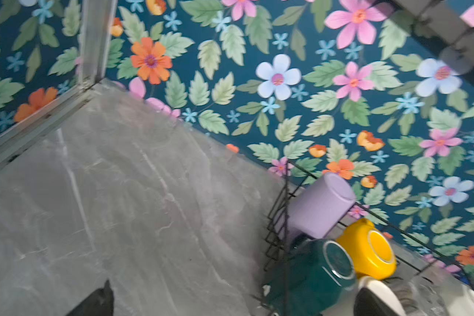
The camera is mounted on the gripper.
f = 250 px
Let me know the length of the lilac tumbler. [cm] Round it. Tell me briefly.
13 centimetres, roughly.
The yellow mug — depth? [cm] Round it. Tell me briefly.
38 centimetres or so.
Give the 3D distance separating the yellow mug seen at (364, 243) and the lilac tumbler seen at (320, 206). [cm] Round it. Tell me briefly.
~9 centimetres
